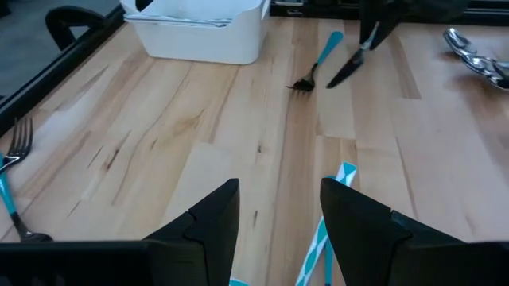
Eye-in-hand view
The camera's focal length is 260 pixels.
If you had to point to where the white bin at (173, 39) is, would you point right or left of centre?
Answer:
left
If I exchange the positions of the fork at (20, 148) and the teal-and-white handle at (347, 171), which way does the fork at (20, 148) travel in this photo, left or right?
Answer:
right
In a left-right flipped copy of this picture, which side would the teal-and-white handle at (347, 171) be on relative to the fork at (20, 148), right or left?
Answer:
left
